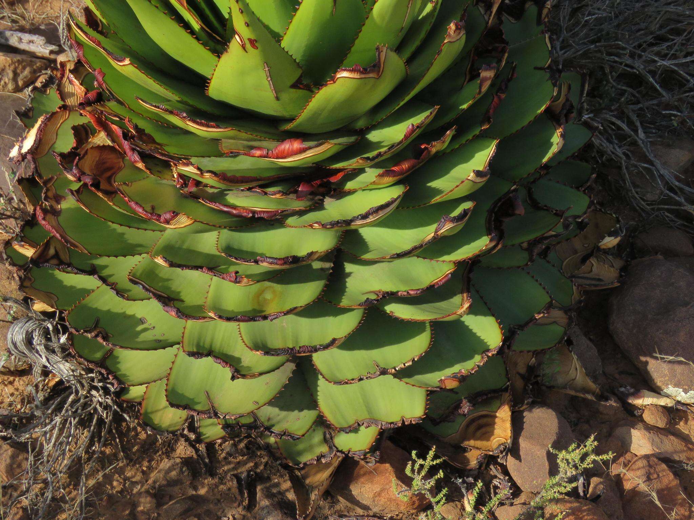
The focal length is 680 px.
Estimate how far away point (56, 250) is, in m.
0.60
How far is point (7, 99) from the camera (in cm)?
87.3
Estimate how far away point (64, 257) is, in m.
0.60
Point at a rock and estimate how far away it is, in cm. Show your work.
Position in the image: (377, 483)
Endpoints: (334, 478), (427, 499)
Apparent span = √((427 − 334)² + (499 − 478)²) = 95 px
True span ≈ 10.5 cm
Depth = focal length × true span / apparent span = 680 × 10.5 / 95 = 75.2 cm
